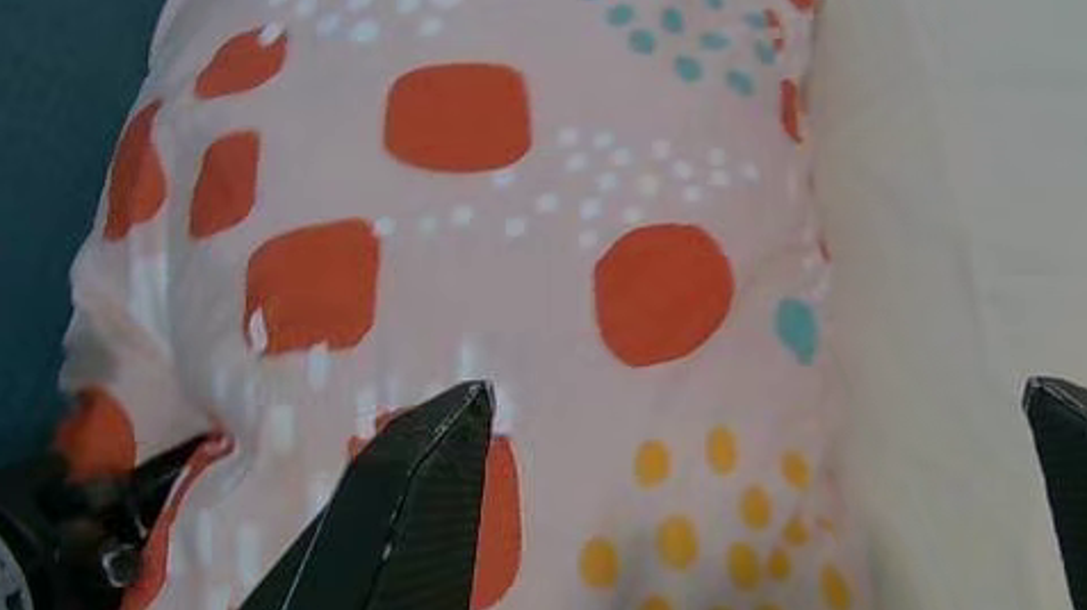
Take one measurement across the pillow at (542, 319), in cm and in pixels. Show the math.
Physical size ≈ 32.9 cm
Endpoints: (73, 324), (825, 317)
Apparent size = √((825 − 73)² + (324 − 317)²) = 752 px
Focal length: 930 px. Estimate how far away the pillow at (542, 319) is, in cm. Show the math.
Distance from the camera = focal length × physical size ÷ apparent size = 930 × 32.9 ÷ 752 = 40.7 cm
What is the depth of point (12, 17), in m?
0.47
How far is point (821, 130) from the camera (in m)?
0.48
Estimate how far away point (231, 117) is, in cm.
40.7
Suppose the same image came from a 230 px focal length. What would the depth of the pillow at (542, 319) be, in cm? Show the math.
Distance from the camera = focal length × physical size ÷ apparent size = 230 × 32.9 ÷ 752 = 10.1 cm
